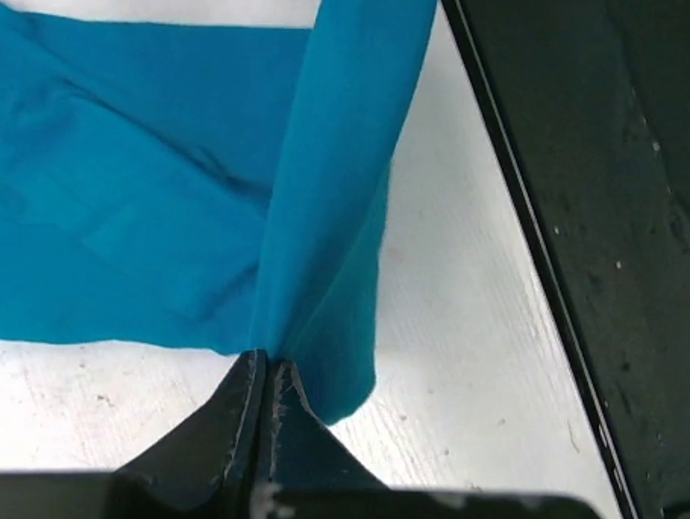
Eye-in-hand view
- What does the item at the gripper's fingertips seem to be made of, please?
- It seems to be made of soft woven or knitted fabric.
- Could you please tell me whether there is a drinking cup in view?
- No, there is no drinking cup in view.
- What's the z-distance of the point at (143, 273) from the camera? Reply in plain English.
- The distance between the lens and the point at (143, 273) is 35.0 centimetres.
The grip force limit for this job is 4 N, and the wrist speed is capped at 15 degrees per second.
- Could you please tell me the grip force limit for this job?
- The grip force limit for this job is 4 N.
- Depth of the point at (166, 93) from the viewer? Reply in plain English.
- Seen from the camera, the point at (166, 93) lies at a depth of 35.1 centimetres.
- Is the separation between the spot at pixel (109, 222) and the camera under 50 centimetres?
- yes
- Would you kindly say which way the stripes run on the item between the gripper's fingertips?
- The item at the fingertips has no stripes; it is a plain blue.
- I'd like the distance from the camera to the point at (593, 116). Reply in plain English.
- The point at (593, 116) appears at a camera distance of 32.1 centimetres.
